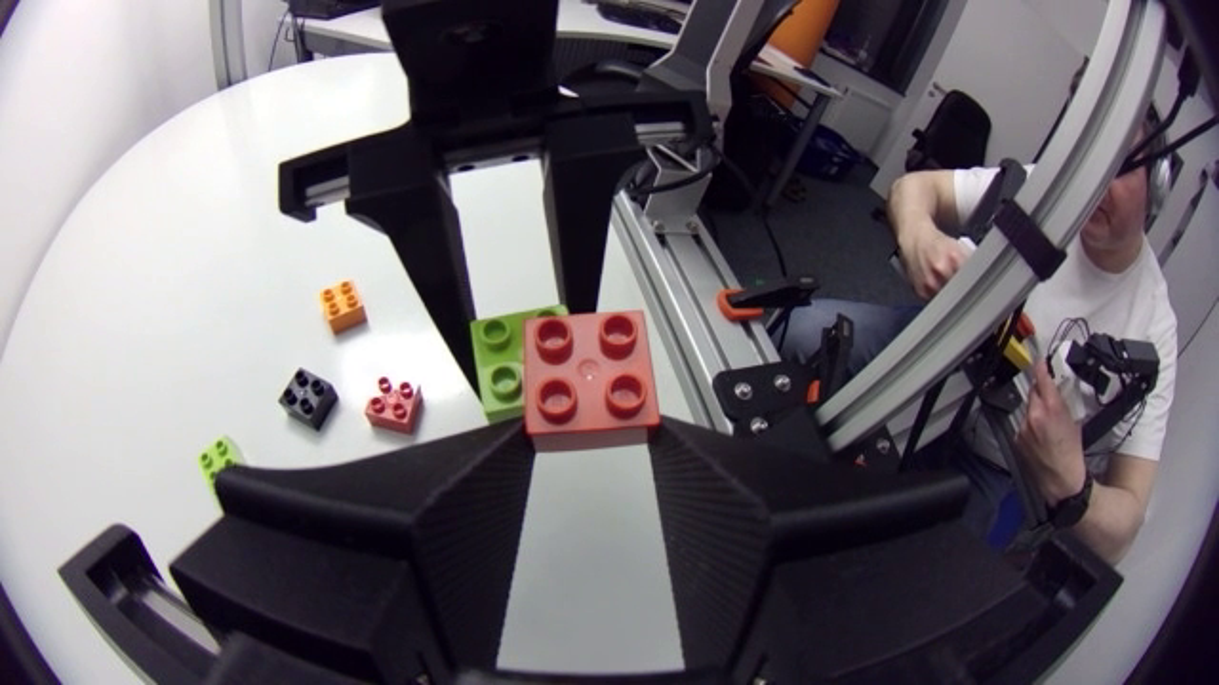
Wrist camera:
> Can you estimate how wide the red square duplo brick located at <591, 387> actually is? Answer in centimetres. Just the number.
3.2
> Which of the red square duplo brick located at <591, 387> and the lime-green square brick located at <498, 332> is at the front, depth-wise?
red square duplo brick
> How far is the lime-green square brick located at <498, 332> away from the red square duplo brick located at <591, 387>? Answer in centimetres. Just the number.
4.1
